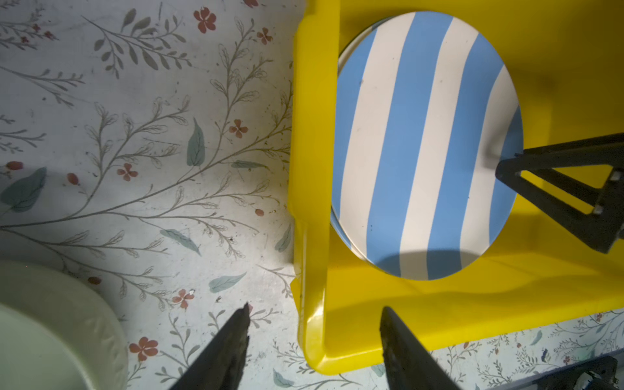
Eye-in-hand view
Q1. Exercise: find the lateral displacement from the fingertips to the inner striped plate @ (430, 121).
A) right: 100 millimetres
B) left: 100 millimetres
A1. A

Q2. Is the bin @ (538, 280) left or right of the robot hand?
A) right
B) left
A2. A

Q3. Seen from my wrist camera, is the inner striped plate @ (430, 121) above or below my line, and how far?
A) down: 57 millimetres
B) up: 57 millimetres
A3. B

